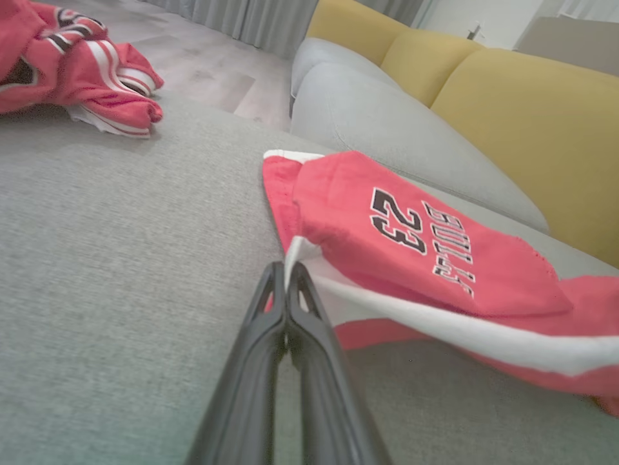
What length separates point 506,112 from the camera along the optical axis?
3.503ft

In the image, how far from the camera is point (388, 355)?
0.168m

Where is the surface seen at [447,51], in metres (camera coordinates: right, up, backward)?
(0.662, 0.873, -1.592)

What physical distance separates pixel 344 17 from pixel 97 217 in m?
2.794

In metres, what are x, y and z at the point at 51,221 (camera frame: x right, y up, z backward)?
(-0.130, 0.006, -0.148)

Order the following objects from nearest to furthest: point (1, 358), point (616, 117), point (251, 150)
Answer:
point (1, 358) < point (251, 150) < point (616, 117)

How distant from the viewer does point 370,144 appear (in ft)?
2.065

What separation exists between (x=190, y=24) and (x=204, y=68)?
4.721ft

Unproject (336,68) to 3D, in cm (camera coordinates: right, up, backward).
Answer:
(10.6, 66.1, -130.9)

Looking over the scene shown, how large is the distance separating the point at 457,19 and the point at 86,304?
2.917 metres

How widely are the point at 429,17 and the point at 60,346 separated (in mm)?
3511

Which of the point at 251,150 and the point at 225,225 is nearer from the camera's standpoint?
the point at 225,225

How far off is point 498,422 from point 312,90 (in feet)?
3.686

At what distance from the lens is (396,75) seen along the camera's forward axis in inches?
83.44

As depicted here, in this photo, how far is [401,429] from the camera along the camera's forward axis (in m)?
0.142

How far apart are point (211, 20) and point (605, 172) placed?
346.5cm

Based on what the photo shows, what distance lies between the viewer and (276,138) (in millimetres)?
350

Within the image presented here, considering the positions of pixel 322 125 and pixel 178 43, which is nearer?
pixel 322 125

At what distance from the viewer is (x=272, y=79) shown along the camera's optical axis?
2341mm

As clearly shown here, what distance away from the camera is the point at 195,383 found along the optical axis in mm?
121

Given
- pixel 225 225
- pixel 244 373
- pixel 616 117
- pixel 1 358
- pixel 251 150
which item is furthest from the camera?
pixel 616 117

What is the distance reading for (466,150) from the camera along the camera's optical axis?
2.810ft

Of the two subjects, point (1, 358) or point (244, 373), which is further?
point (1, 358)
